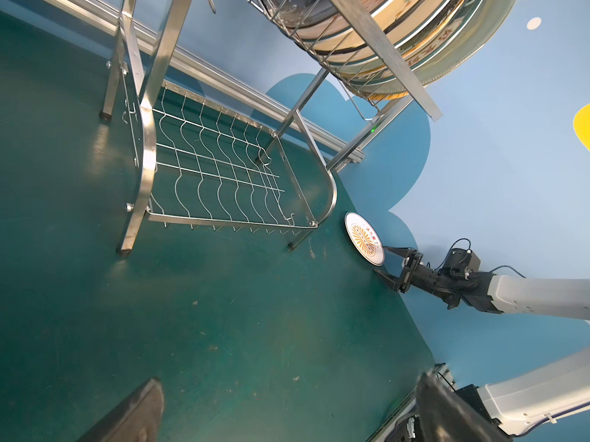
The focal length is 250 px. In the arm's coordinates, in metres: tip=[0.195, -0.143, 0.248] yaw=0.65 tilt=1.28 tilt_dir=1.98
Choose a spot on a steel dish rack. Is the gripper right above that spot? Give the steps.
Steel dish rack: at (146, 150)
Where the gripper would land: (130, 434)
Error right in the picture ~ -0.091 m (measured parallel to the ground, though from here the point appears right of the landing spot)
Error up in the picture ~ 0.179 m
Picture right, in the arm's axes = (cos(yaw), sin(yaw)) = (cos(0.65), sin(0.65)) = (0.796, 0.605)
Picture up, in the arm's axes = (-sin(yaw), cos(yaw)) = (-0.605, 0.796)
Move = error right * picture right + error up * picture up = -0.091 * (0.796, 0.605) + 0.179 * (-0.605, 0.796) = (-0.181, 0.087) m
New position = tip + move = (0.195, -0.143) + (-0.181, 0.087) = (0.014, -0.056) m
Length of the move = sqrt((-0.181)**2 + 0.087**2) = 0.201 m
Lined up (within 0.02 m)? 0.201 >= 0.02, so no
